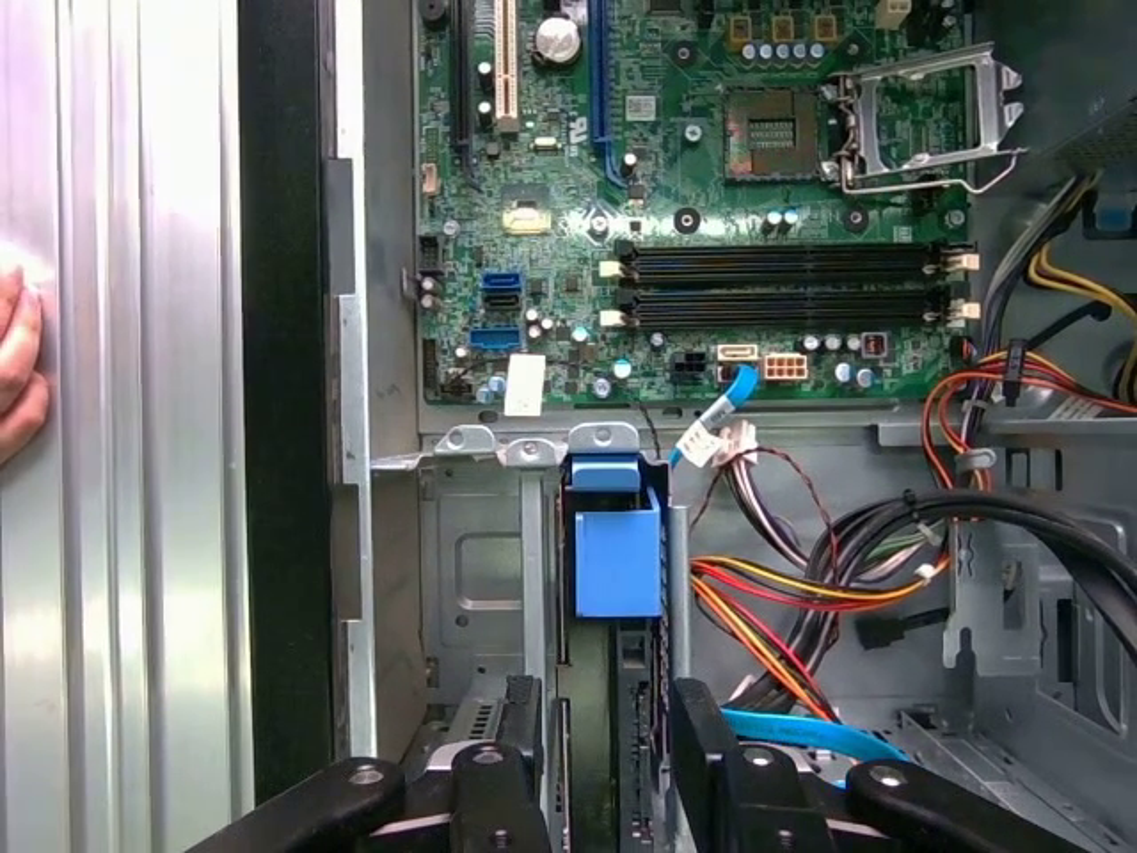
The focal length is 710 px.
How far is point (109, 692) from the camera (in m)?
0.338
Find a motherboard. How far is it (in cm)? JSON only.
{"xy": [642, 217], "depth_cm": 31.2}
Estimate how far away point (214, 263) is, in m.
0.337
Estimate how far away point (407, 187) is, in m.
0.305
